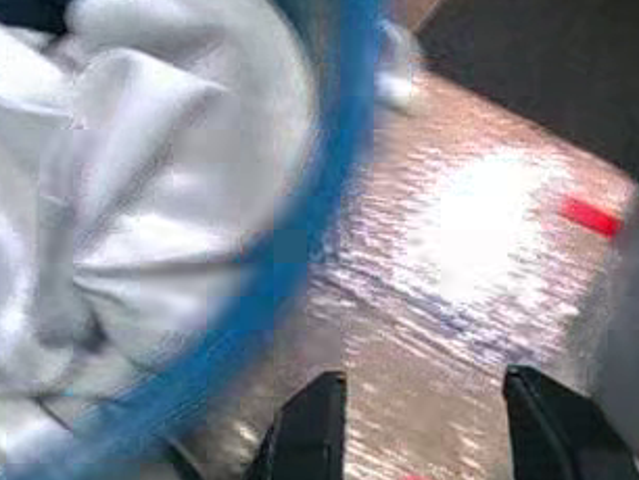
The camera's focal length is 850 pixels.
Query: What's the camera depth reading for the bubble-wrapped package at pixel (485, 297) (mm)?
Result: 534
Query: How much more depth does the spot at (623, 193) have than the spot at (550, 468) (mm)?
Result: 480
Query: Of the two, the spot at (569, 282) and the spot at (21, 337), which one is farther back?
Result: spot at (569, 282)
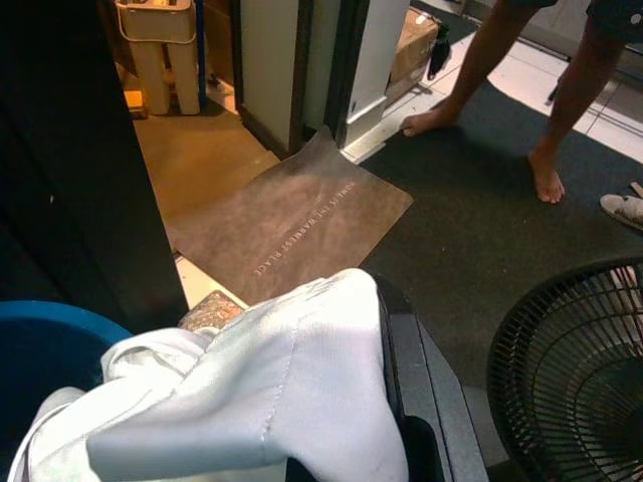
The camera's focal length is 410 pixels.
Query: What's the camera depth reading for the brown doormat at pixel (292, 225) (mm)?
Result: 1023
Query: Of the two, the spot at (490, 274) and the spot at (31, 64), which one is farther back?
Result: spot at (490, 274)
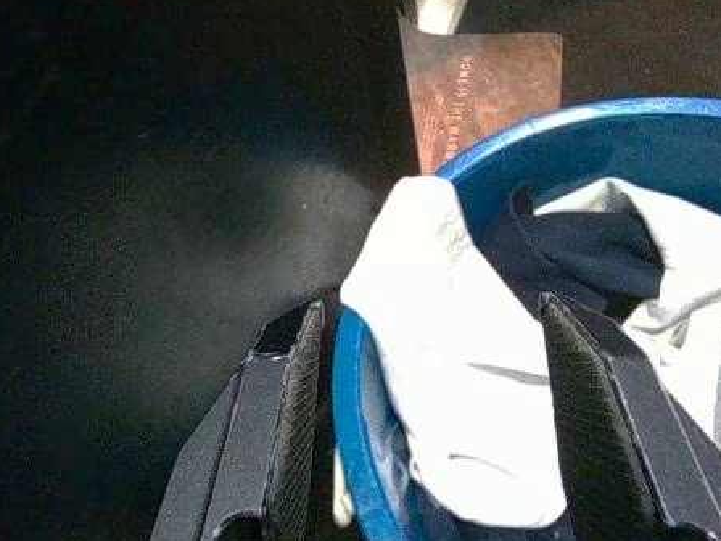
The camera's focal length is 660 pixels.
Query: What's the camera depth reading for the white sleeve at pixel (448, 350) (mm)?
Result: 355
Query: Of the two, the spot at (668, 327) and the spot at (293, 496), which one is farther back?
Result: spot at (668, 327)
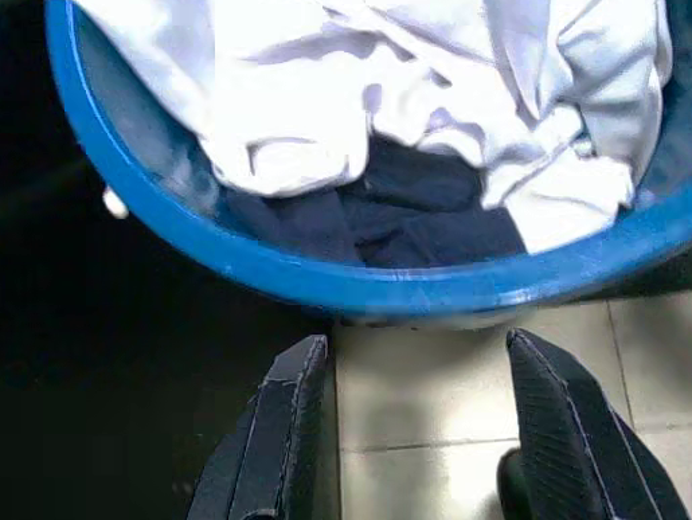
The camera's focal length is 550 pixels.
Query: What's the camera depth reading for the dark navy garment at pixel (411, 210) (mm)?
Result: 288
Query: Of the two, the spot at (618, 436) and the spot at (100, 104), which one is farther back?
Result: spot at (100, 104)
